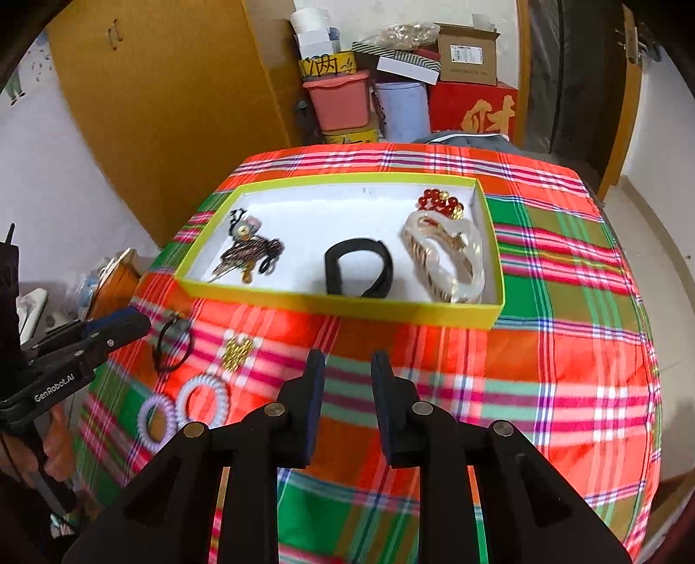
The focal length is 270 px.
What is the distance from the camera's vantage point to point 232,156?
693 millimetres

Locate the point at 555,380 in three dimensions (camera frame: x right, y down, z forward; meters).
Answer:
(0.146, 0.062, 0.136)

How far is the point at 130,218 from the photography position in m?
0.87

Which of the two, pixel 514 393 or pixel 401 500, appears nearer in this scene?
pixel 401 500

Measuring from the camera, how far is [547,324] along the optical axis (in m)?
0.16

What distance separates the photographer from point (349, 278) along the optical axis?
219 mm

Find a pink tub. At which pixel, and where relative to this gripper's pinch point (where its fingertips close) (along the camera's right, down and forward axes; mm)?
[341, 102], offset (-15, -674, 610)

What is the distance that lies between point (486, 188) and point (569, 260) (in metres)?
0.13

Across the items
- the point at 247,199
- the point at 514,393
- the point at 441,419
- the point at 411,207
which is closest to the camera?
the point at 441,419

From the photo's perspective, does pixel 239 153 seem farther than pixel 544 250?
Yes

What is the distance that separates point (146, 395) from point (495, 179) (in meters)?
0.45

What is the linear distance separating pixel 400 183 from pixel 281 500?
11.47 inches

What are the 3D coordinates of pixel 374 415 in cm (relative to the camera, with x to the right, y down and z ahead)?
(1.8, 7.8, 15.4)

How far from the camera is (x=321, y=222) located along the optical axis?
266mm

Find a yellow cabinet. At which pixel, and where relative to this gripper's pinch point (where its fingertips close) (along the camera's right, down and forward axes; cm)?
[174,109], offset (-50.3, -57.1, 39.4)

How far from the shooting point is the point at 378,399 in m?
0.09

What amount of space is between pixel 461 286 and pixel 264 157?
409 millimetres

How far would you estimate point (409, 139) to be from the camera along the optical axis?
0.88 metres

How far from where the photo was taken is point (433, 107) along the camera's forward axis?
0.81 meters
